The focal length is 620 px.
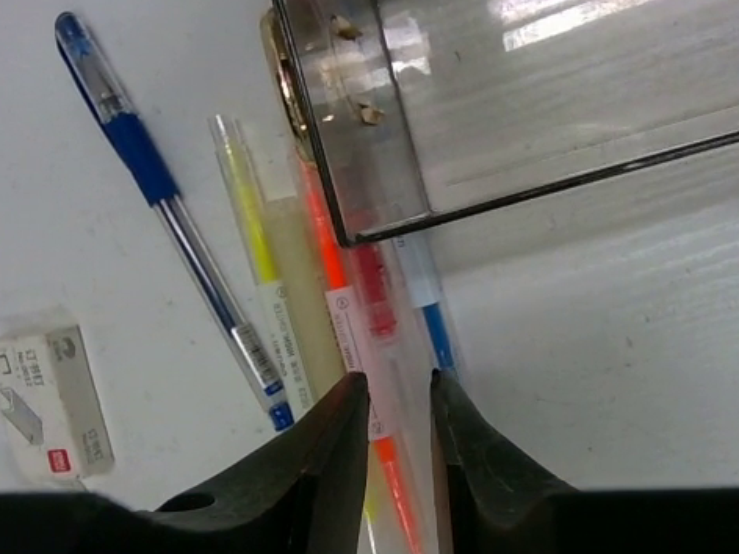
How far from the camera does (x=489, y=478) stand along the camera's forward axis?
8.0 cm

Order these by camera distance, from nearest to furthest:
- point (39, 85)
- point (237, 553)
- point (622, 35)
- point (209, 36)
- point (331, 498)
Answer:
1. point (237, 553)
2. point (331, 498)
3. point (622, 35)
4. point (209, 36)
5. point (39, 85)

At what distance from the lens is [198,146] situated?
204mm

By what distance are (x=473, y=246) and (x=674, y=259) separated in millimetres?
55

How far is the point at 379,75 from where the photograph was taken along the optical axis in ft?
0.554

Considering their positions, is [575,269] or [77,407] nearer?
[575,269]

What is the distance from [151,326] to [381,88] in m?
0.116

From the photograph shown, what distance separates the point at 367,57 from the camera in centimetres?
16.3

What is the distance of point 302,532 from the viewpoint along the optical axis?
0.215 ft

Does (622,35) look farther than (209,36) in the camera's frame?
No

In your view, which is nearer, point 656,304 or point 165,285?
point 656,304

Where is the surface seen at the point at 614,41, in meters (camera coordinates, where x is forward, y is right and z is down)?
(0.159, 0.064, -0.062)

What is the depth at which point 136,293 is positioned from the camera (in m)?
0.220

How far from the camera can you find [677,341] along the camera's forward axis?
0.536 feet

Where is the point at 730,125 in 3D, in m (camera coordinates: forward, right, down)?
(0.152, 0.092, -0.039)

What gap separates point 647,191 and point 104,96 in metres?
0.167

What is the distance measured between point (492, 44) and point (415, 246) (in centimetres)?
6.0

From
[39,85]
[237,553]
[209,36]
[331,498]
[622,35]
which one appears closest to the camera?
[237,553]

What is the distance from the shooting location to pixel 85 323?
229 mm

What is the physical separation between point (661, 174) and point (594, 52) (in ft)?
0.121

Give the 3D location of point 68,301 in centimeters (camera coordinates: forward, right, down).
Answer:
(23.0, -10.8, 0.9)

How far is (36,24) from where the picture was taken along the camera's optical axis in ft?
0.709

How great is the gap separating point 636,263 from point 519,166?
4.2 cm
